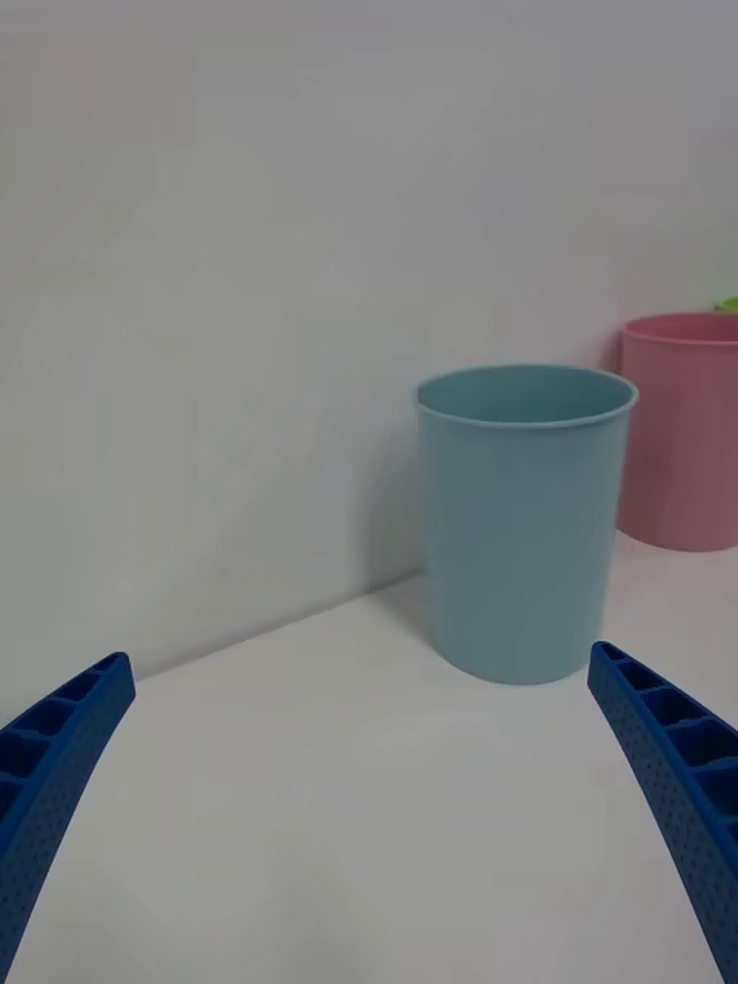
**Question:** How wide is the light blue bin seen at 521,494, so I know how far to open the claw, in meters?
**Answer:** 0.144 m

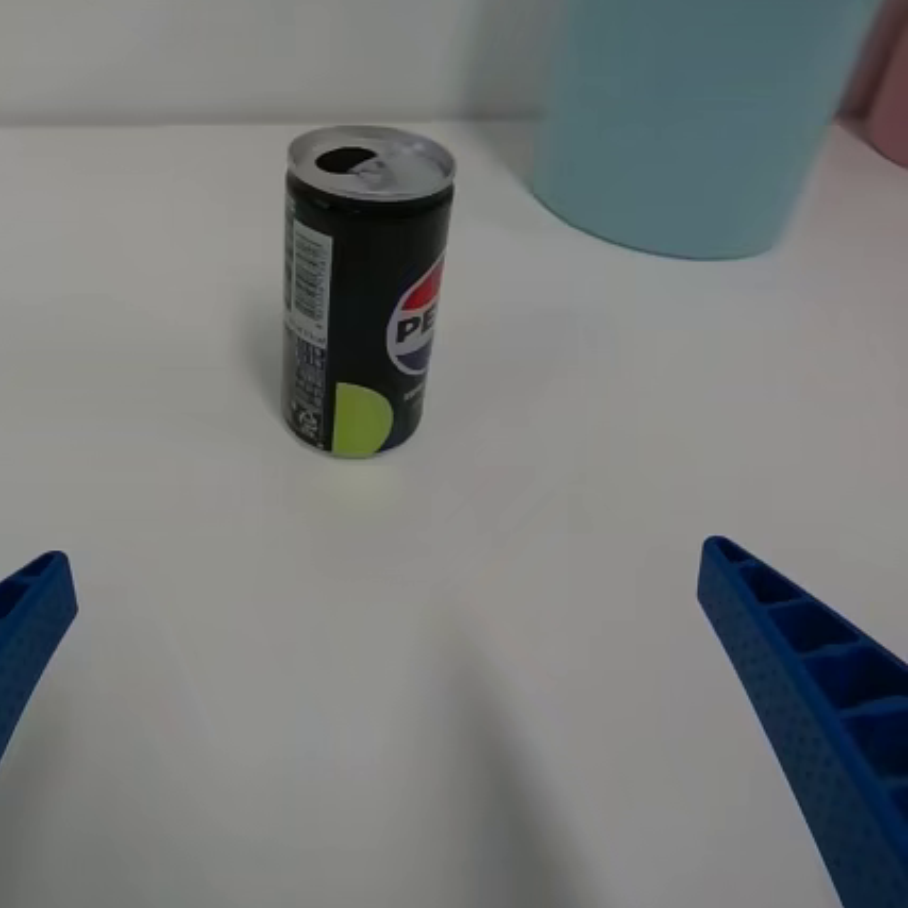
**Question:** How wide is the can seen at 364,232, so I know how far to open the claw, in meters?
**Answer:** 0.049 m

